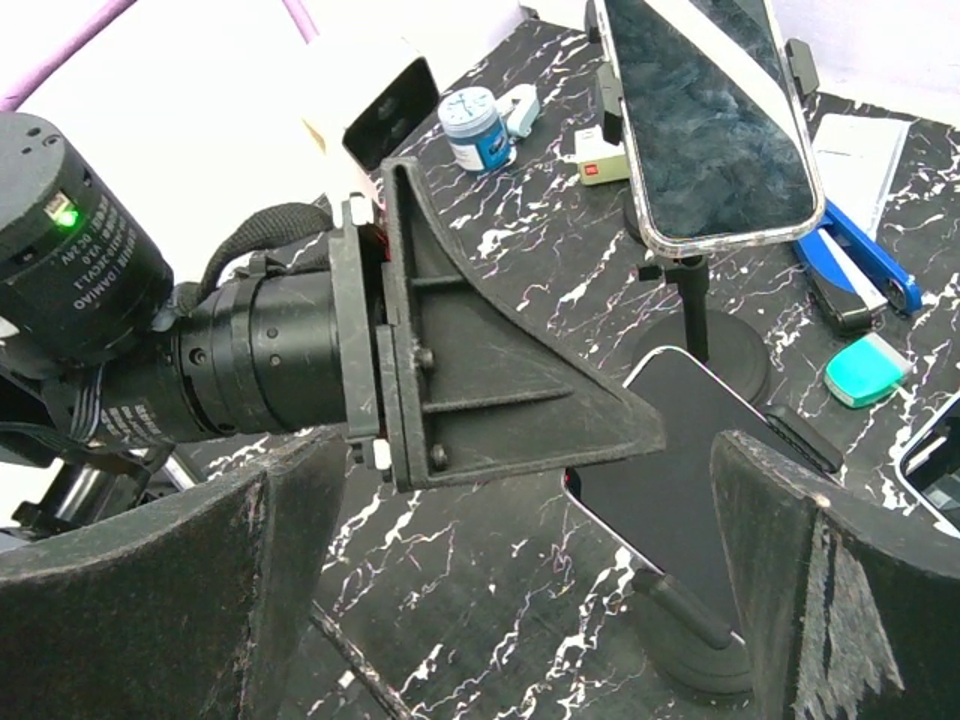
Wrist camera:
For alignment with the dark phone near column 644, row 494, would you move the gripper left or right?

right

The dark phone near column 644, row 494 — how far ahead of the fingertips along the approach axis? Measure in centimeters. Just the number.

3.2

